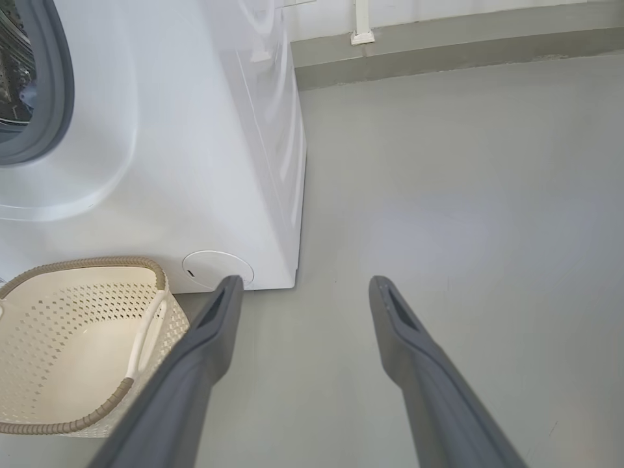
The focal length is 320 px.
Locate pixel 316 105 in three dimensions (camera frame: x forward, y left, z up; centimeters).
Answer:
(89.9, -1.2, 36.4)

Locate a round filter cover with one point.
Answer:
(218, 268)

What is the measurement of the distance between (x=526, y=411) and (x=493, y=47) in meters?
0.929

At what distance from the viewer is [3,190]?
1.165 ft

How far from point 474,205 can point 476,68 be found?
58.1 centimetres

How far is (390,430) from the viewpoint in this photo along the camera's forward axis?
349 millimetres

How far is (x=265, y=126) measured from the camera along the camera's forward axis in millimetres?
350

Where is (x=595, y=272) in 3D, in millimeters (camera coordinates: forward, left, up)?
(439, -386, -52)

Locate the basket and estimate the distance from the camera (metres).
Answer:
(49,351), 0.451 metres

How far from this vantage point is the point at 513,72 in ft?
2.832

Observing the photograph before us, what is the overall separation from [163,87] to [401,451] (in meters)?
0.416

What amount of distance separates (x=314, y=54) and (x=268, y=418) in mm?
894

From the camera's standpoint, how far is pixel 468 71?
906 mm

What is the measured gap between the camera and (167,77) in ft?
0.791

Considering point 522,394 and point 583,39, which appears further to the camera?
point 583,39

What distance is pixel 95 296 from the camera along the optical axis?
1.507ft

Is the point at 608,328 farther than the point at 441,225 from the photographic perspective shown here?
No

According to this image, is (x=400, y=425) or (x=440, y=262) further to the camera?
(x=440, y=262)

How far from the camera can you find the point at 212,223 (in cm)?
36.5
